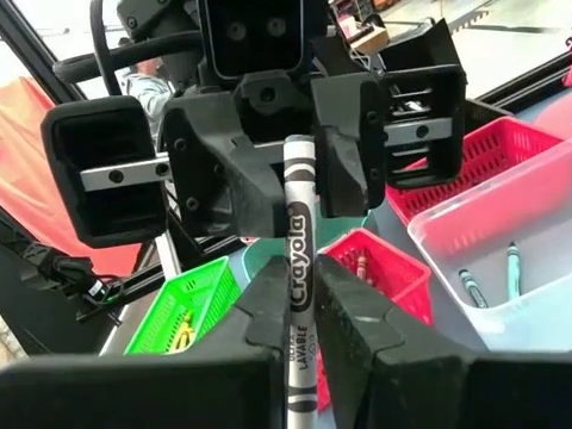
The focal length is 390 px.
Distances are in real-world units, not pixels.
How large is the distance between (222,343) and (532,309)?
0.233 meters

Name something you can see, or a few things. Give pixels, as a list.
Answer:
- grey paper-wrapped crayon (296, 312)

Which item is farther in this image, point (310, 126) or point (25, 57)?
point (25, 57)

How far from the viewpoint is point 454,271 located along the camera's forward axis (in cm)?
35.4

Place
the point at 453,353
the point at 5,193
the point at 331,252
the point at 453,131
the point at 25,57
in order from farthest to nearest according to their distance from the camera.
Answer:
1. the point at 5,193
2. the point at 25,57
3. the point at 331,252
4. the point at 453,131
5. the point at 453,353

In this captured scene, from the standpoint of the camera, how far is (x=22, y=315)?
1.929 m

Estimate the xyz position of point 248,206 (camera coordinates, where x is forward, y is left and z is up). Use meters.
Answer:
(0.120, 0.012, 0.002)

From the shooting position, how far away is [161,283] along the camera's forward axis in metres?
0.674

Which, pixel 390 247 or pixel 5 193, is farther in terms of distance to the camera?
pixel 5 193

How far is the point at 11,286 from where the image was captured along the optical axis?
6.412 feet

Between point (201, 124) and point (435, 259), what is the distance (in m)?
0.271

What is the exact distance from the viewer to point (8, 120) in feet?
8.774

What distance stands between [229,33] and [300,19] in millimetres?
34

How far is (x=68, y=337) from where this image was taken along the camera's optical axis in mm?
2155

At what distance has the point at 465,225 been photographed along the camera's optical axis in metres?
0.348

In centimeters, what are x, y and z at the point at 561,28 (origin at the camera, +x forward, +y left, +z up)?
(283.4, -195.4, 132.4)

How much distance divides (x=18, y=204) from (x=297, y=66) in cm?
277.9

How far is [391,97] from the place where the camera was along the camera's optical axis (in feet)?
0.568
